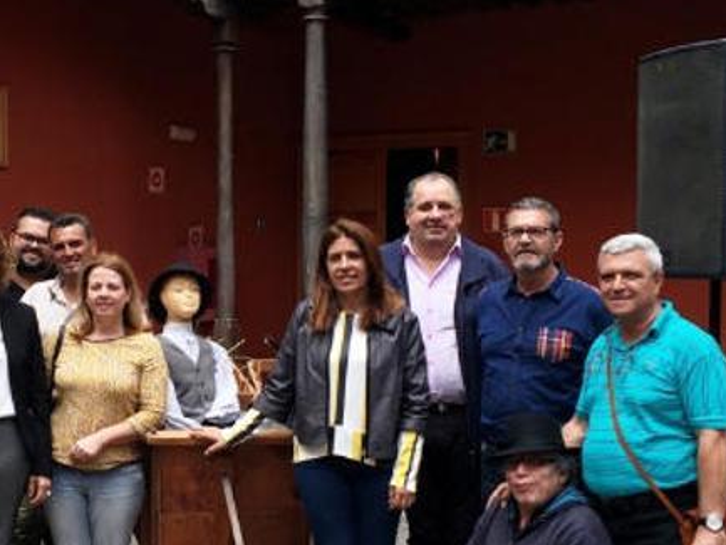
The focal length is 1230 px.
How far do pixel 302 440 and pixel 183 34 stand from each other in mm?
7735

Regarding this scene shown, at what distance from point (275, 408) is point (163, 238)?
6.87 metres

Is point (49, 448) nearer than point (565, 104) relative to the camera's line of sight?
Yes

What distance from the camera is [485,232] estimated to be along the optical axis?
1170 centimetres

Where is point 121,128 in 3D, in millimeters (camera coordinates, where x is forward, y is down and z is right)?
(10407, -1240, -2067)

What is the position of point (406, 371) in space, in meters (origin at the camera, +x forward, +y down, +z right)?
(4.06, 0.33, 0.14)

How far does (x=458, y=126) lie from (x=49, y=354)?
26.1 feet

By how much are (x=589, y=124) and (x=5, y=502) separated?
8187 millimetres

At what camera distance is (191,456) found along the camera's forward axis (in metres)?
4.24

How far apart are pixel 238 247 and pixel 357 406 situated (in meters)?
7.97

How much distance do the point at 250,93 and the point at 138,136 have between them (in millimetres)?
1691

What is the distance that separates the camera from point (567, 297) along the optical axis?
4207 millimetres

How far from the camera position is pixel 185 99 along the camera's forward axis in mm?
11124

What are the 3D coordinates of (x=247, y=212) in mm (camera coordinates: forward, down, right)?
(11973, -592, -1133)

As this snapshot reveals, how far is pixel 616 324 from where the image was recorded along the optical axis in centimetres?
378

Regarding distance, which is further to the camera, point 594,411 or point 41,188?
point 41,188

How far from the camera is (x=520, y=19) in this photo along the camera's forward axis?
1157cm

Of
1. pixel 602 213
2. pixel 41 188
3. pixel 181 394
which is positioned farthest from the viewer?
pixel 602 213

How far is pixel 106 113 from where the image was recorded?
10.2 meters

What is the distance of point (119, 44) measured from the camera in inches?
409

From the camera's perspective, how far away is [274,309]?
40.3ft

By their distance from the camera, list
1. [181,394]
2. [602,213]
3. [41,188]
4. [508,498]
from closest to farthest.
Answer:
[508,498] → [181,394] → [41,188] → [602,213]

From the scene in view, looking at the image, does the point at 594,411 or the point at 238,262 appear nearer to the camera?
the point at 594,411
